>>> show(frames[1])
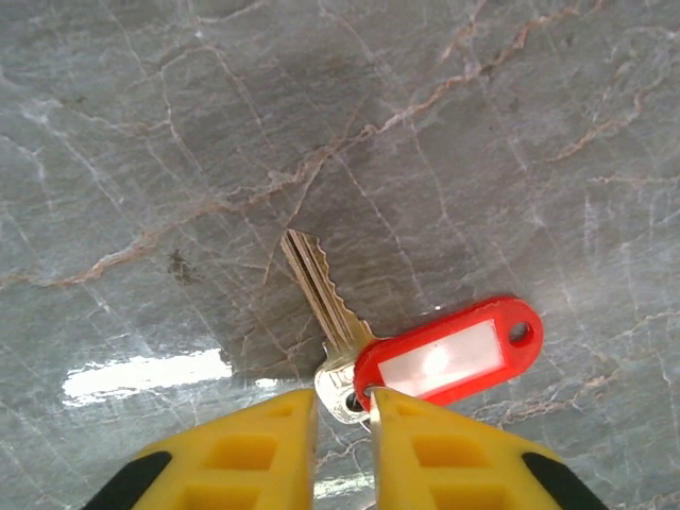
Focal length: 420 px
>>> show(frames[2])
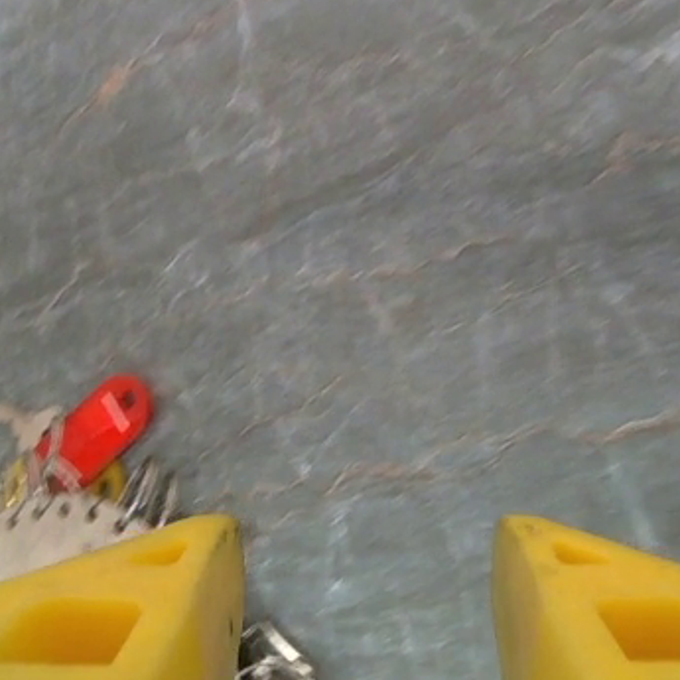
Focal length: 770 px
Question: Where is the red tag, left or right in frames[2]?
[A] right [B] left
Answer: B

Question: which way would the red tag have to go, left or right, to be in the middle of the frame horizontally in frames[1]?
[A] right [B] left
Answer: B

